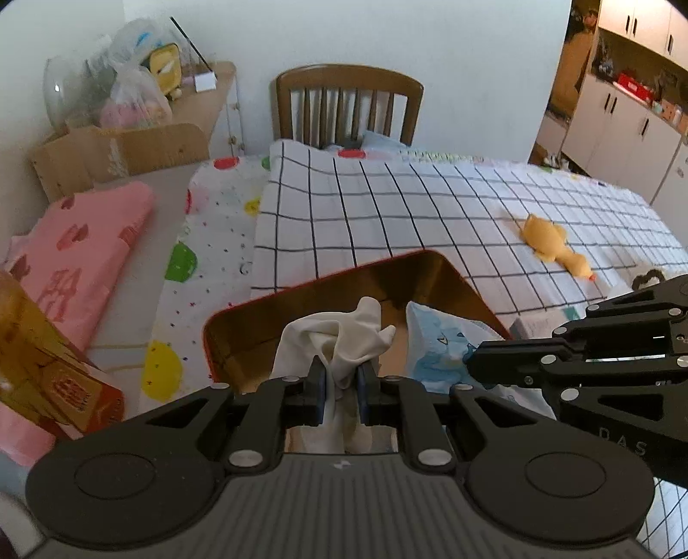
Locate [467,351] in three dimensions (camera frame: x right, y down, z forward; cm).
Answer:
(6.6, 3.4, 15.7)

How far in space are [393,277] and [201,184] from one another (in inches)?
11.01

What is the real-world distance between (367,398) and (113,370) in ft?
0.809

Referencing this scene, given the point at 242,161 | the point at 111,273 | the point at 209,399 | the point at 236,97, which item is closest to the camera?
the point at 209,399

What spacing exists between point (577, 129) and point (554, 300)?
2.701 m

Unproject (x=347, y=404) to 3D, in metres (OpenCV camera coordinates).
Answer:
(0.003, 0.052, 0.136)

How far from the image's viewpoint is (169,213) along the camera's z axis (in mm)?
355

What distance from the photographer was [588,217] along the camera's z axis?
42.4cm

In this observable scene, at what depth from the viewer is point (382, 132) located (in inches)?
39.54

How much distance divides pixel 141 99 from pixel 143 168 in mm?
151

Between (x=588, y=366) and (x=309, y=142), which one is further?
(x=309, y=142)

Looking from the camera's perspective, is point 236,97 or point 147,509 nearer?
point 147,509

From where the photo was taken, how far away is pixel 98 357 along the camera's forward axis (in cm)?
22.8

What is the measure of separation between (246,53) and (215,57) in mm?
102

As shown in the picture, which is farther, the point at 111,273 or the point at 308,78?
the point at 308,78

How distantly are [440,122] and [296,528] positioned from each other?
4.352 ft

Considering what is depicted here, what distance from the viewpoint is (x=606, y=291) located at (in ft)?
1.038

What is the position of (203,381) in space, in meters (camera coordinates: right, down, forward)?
(-0.107, 0.074, 0.228)

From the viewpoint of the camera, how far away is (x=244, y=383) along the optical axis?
0.231 m

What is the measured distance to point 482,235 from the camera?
1.183ft

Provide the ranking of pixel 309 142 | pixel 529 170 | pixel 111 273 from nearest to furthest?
pixel 111 273 < pixel 529 170 < pixel 309 142

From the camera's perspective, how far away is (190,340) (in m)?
0.249

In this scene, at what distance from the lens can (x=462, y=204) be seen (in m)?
0.399
